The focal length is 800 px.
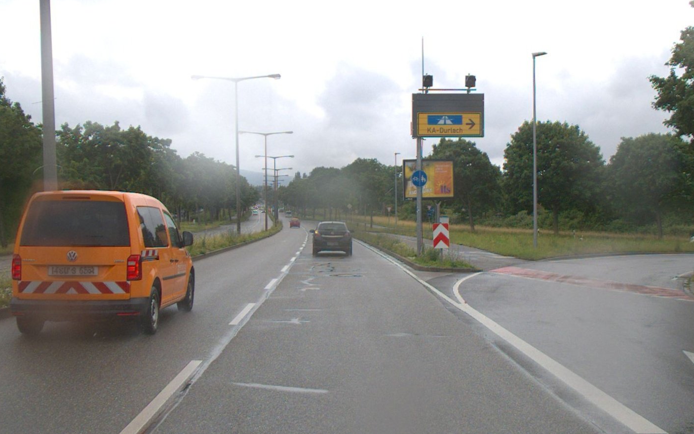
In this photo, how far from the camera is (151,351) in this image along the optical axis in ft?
29.9

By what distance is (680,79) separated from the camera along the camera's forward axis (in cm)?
3028

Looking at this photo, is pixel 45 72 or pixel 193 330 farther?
pixel 45 72

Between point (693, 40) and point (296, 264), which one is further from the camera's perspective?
point (693, 40)

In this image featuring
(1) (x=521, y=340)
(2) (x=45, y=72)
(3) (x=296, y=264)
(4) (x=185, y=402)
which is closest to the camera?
(4) (x=185, y=402)

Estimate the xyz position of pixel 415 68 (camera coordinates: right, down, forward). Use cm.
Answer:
(246, -507, 2862)

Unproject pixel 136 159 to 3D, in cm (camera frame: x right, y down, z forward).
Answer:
(-1897, -496, 7212)

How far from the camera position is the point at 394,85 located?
2849 cm

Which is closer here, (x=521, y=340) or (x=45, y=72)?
(x=521, y=340)

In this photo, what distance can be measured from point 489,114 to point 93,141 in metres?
49.2

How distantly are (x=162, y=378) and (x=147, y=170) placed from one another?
67.6 meters

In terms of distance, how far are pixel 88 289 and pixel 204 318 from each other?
10.6 ft

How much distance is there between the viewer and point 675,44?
120 feet

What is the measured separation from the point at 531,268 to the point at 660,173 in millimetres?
54366

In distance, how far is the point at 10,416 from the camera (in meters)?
6.14

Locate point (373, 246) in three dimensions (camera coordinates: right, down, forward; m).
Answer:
(1.59, 1.66, 47.14)

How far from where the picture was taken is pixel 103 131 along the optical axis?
71.0 m

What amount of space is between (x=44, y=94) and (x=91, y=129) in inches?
2208

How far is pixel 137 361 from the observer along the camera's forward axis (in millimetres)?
8844

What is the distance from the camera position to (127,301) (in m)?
9.09

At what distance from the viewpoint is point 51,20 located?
1622 cm

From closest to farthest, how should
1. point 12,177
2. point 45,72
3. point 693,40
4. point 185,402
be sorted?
point 185,402 → point 45,72 → point 693,40 → point 12,177

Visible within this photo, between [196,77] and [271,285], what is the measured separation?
114 ft
